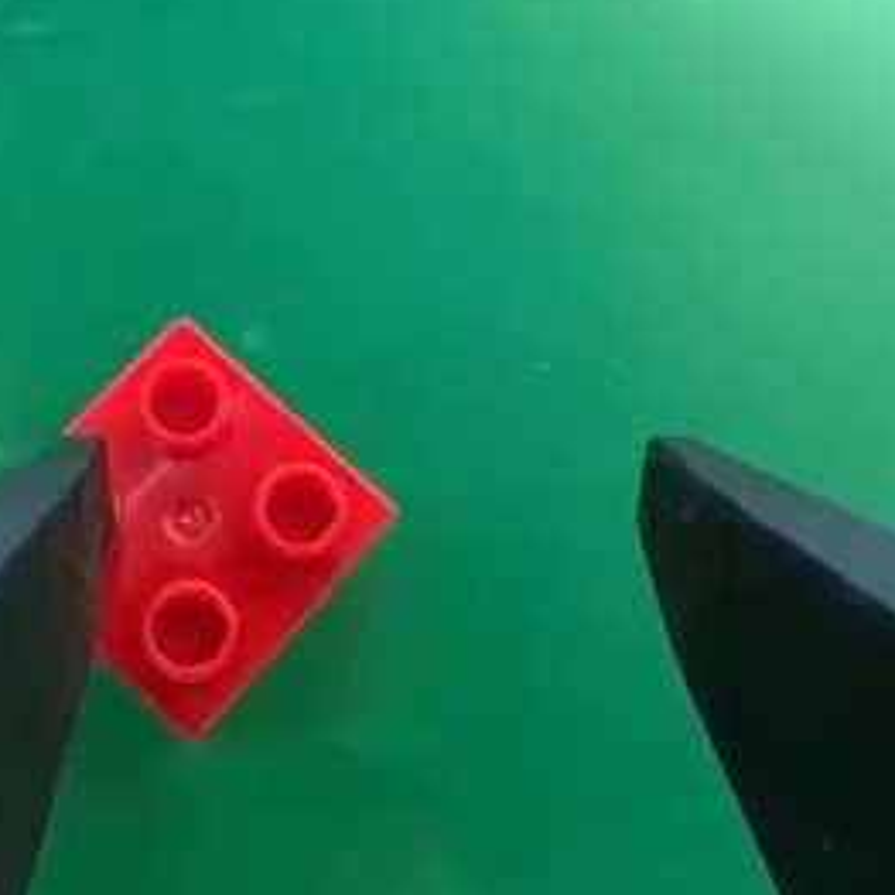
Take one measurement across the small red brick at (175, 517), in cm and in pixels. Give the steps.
True size ≈ 3.2 cm
Edge pixels: (71, 423), (299, 630)
Size in the image = √((299 - 71)² + (630 - 423)²) = 308 px
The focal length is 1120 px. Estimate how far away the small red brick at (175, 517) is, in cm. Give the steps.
Distance from the camera = focal length · true size / size in the image = 1120 · 3.2 / 308 = 11.6 cm
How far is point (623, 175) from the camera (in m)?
0.155
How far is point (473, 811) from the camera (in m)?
0.128
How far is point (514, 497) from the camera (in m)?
0.139
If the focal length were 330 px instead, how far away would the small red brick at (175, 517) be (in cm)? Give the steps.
Distance from the camera = focal length · true size / size in the image = 330 · 3.2 / 308 = 3.4 cm
